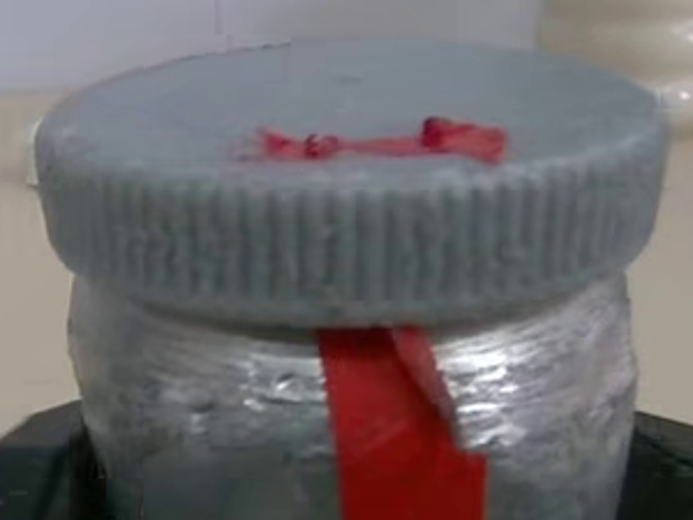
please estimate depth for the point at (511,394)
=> approximately 0.063 m
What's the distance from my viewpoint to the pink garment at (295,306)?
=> This photo doesn't show any pink garment.
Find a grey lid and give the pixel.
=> (347,174)
